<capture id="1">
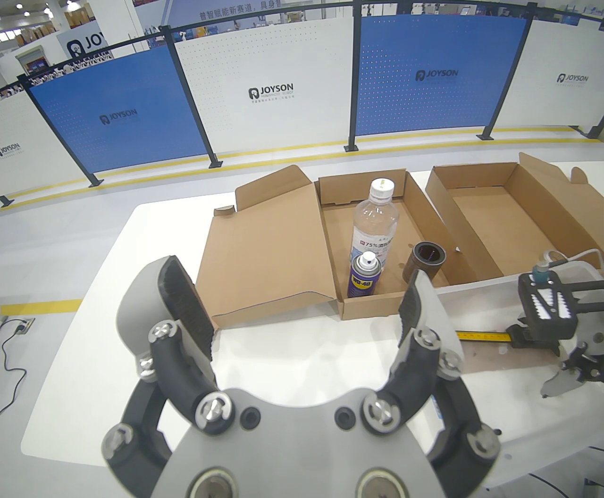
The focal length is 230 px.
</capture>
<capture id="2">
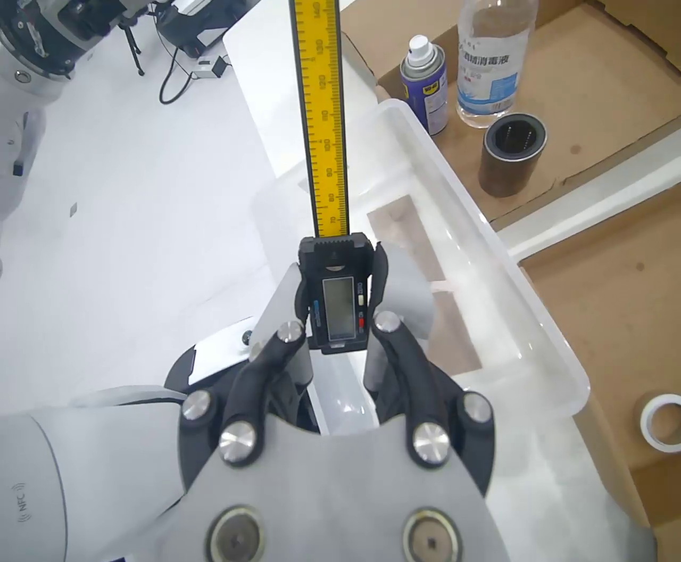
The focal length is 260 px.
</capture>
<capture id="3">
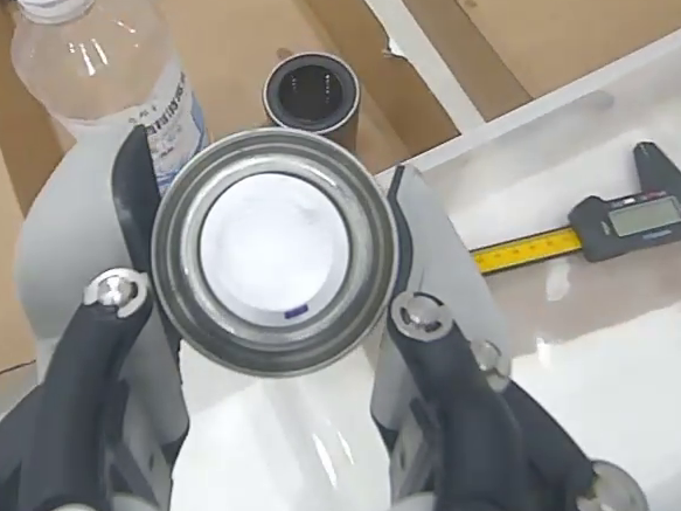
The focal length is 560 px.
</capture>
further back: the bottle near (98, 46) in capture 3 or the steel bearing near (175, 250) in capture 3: the bottle
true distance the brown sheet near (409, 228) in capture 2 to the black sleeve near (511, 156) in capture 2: 125 millimetres
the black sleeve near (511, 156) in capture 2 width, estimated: 52 millimetres
